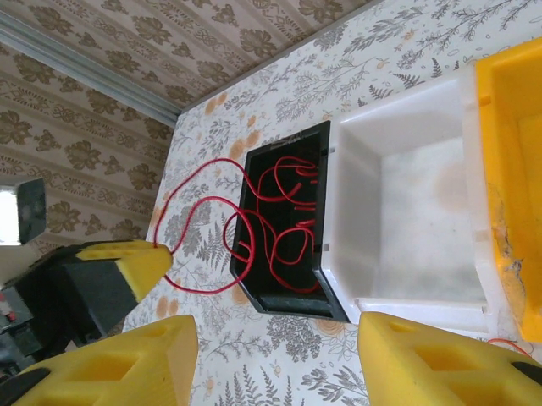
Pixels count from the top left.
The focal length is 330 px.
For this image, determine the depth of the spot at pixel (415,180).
The depth is 313 millimetres.
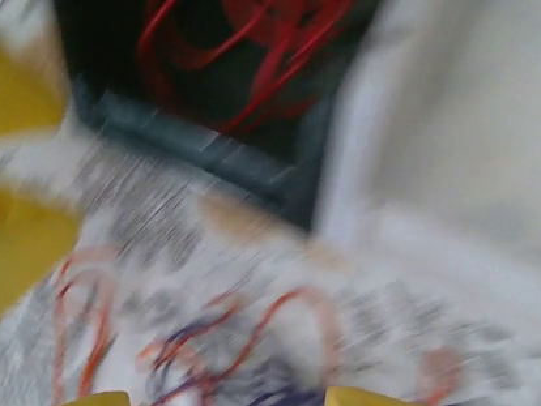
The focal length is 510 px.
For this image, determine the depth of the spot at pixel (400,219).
The depth is 205 millimetres.
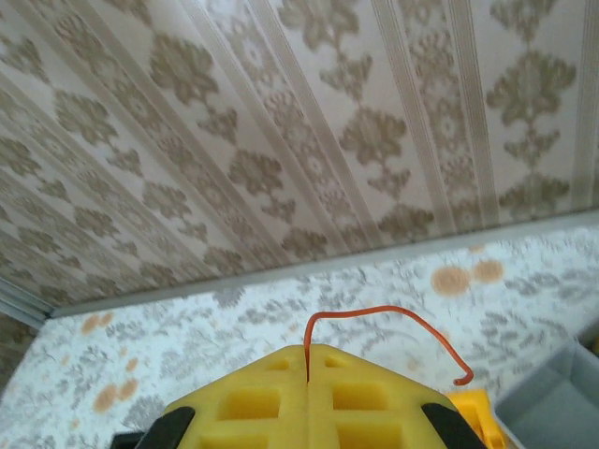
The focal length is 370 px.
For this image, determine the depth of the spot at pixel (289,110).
The depth is 361 millimetres.
